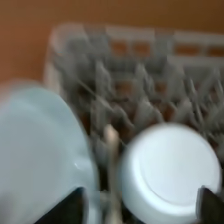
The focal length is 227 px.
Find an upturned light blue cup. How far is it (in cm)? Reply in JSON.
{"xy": [169, 175], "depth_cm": 22.9}
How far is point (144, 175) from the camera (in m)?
0.227
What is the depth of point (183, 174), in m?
0.231
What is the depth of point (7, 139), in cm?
15.9
